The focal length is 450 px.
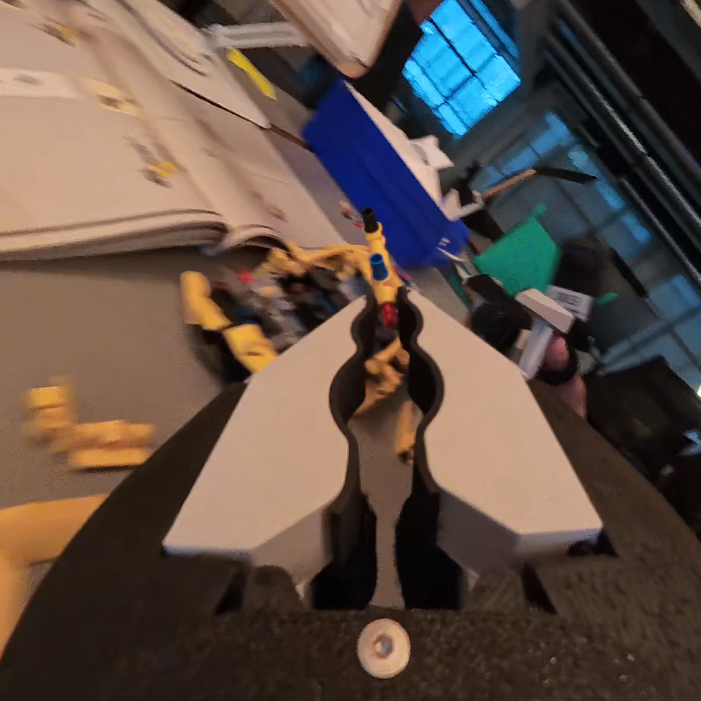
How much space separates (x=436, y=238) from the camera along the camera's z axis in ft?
2.08

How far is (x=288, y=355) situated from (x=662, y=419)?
1.46 meters

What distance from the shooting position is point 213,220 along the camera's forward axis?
25.6cm

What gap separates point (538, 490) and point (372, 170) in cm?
65.2

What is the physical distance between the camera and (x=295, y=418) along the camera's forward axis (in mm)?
88

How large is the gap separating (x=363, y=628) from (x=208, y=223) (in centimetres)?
23.9

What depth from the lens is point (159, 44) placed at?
0.45 metres

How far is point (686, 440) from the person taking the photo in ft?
8.17

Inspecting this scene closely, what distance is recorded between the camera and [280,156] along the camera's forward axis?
53.8 centimetres

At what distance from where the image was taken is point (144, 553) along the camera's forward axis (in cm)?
6.7

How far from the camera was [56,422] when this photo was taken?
0.516 feet

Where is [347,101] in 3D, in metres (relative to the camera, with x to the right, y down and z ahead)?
(-0.001, -0.364, 0.645)

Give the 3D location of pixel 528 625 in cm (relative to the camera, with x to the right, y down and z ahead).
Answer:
(2.1, 3.2, 5.1)

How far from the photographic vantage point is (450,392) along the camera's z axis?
0.300 ft

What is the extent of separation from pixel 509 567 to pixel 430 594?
0.656 ft

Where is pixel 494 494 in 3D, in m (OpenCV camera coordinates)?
(0.023, 0.023, 0.070)
